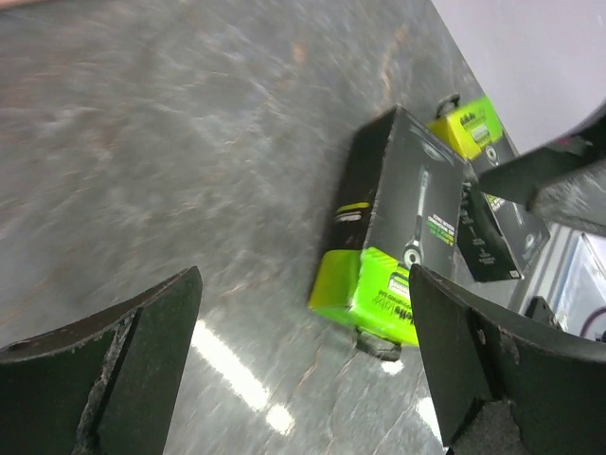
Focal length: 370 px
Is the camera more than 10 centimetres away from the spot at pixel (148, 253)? Yes.
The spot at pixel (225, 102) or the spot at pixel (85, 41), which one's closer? The spot at pixel (85, 41).
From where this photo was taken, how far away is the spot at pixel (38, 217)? 20.4 centimetres.
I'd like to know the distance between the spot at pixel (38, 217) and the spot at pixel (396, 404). 29.9 centimetres.
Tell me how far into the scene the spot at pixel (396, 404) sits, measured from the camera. 31.9 centimetres.
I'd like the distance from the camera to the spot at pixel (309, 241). 30.2 centimetres.
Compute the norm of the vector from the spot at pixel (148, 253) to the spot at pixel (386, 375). 22.0 centimetres.
